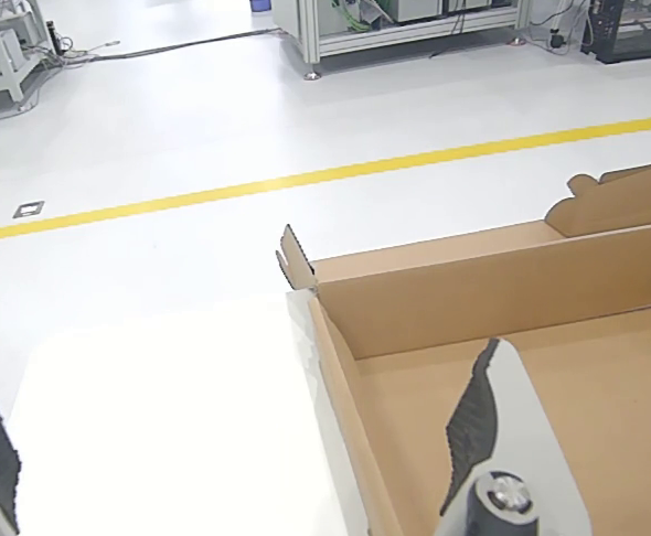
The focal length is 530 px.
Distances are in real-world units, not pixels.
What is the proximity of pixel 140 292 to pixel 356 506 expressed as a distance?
1.429 meters

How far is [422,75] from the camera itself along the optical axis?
286.6 centimetres

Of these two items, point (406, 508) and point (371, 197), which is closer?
point (406, 508)

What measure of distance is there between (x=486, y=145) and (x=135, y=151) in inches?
60.47

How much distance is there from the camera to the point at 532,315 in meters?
0.431

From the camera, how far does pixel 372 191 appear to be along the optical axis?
202.2cm

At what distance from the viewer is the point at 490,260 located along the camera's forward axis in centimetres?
41.6

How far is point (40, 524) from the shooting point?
30.0 cm

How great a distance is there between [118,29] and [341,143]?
3.268 m

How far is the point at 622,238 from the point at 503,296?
9.2cm

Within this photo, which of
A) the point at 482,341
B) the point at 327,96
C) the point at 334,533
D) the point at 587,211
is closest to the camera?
the point at 334,533

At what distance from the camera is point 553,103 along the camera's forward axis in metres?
2.523

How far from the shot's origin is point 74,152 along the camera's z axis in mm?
2516

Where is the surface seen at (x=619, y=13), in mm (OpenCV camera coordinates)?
(1341, -1168, 2771)

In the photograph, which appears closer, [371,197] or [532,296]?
[532,296]

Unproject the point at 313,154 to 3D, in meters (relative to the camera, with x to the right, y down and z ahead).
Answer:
(-0.053, -0.469, 2.287)

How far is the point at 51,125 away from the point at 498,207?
2.426m

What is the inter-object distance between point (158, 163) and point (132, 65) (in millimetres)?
1753

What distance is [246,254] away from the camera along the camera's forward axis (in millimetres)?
1755

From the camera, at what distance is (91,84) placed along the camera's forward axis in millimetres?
3449

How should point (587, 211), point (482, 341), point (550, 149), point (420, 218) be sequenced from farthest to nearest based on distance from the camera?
point (550, 149) > point (420, 218) > point (587, 211) > point (482, 341)

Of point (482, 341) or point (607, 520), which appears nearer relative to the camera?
point (607, 520)

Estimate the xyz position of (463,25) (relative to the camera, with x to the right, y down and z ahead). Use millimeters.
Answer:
(714, -1272, 3067)
